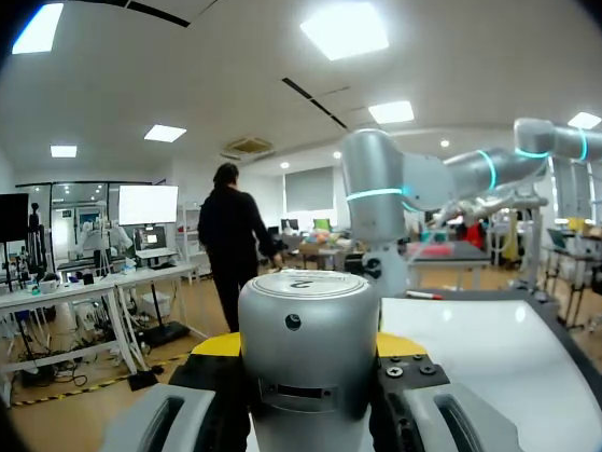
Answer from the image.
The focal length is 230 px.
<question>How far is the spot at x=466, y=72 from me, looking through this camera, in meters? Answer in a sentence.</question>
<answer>The depth of the spot at x=466, y=72 is 1.591 m.</answer>
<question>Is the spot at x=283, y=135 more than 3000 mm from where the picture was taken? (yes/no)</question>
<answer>Yes.</answer>
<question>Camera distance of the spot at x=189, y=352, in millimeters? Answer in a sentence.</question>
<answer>Measured from the camera, the spot at x=189, y=352 is 1600 mm away.</answer>
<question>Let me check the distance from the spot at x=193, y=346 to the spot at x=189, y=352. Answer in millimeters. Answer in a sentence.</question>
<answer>The vector from the spot at x=193, y=346 to the spot at x=189, y=352 has a length of 100 mm.</answer>
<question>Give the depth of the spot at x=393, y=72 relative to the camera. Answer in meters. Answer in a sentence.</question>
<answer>The camera sees the spot at x=393, y=72 at a depth of 1.953 m.</answer>
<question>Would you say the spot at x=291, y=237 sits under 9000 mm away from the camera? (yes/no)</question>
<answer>Yes.</answer>
